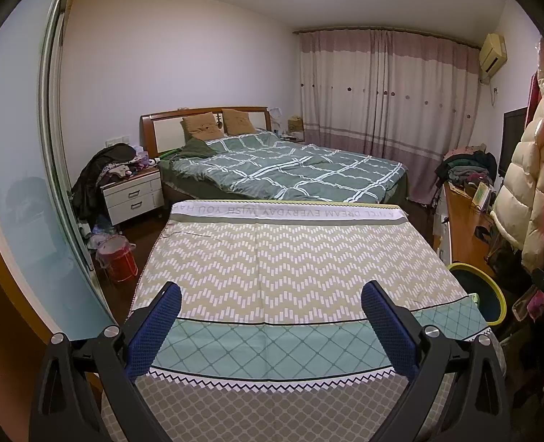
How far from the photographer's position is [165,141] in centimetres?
207.8

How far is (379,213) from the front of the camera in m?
0.566

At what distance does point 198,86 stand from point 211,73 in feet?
0.865

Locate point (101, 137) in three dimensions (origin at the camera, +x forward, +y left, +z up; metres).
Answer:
(1.590, 1.672, 0.826)

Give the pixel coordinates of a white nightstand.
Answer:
(133, 195)

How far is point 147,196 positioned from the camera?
181.9 centimetres

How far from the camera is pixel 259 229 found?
495 millimetres

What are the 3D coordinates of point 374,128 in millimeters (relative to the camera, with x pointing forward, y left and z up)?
(2767, -1487, 1337)

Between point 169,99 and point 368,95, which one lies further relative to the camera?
point 368,95

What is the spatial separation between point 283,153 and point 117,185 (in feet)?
5.095

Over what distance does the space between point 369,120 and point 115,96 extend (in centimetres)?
323.2

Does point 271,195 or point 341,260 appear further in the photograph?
point 271,195

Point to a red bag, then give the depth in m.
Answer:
[117, 262], 1.151 m

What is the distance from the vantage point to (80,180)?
1.411 meters

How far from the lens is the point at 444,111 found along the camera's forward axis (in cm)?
200.3

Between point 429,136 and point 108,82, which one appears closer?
point 108,82

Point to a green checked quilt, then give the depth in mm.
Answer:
(281, 166), 1609 mm

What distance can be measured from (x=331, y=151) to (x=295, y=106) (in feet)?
5.681

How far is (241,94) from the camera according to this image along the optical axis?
2.682 meters

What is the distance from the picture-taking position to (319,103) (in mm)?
3172

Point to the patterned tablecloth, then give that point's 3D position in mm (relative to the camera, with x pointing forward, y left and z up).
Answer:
[270,260], at (401, 2, -72)
